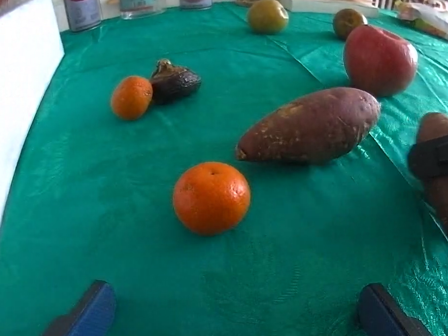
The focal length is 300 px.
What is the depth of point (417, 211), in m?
0.14
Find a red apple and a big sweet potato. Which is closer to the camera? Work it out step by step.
Red apple: pixel (382, 62), depth: about 19.9 cm
Big sweet potato: pixel (317, 128), depth: about 14.9 cm
Comparison: 14.9 < 19.9
Answer: big sweet potato
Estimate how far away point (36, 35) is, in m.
0.23
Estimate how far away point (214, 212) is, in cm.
12.3
